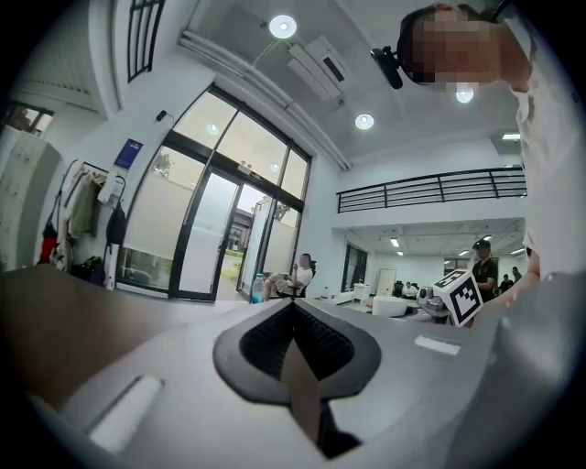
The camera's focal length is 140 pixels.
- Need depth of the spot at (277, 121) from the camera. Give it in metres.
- 3.12 m
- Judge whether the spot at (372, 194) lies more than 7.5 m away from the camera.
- nope
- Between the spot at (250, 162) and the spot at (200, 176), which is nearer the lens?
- the spot at (200, 176)
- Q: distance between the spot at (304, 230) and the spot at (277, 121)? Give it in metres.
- 3.04 m
